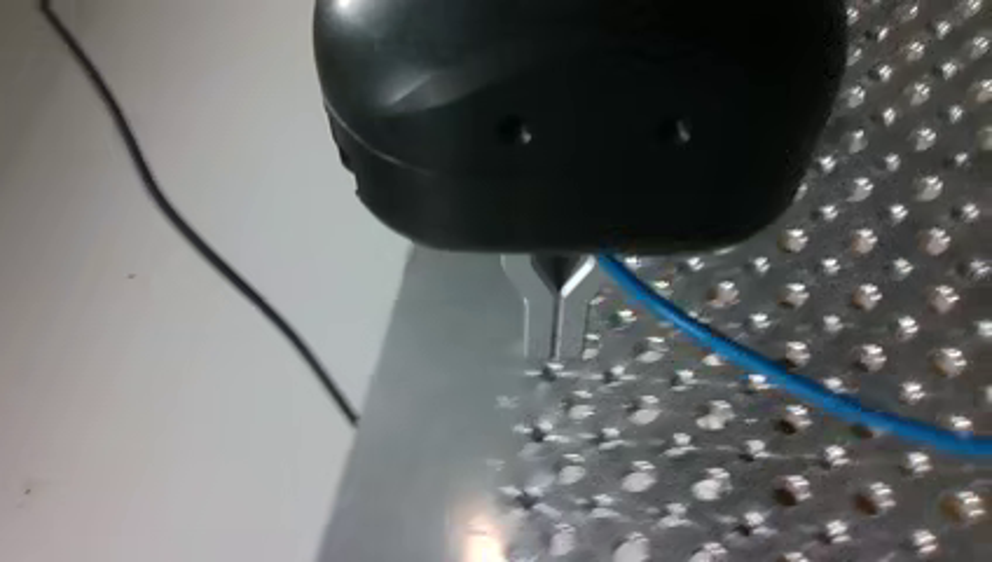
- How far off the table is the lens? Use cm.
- about 20.1 cm
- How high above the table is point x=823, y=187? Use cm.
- about 0.0 cm
